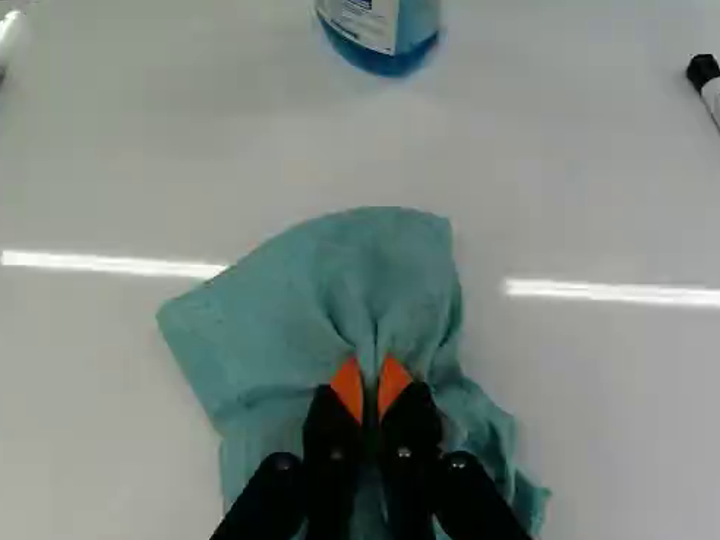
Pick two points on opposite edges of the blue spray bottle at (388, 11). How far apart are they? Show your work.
True span ≈ 9.8 cm
Edge pixels: (316, 11), (439, 11)
Apparent span = 439 − 316 = 123 px
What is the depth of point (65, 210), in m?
0.260
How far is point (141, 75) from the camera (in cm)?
30.0
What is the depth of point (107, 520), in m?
0.196
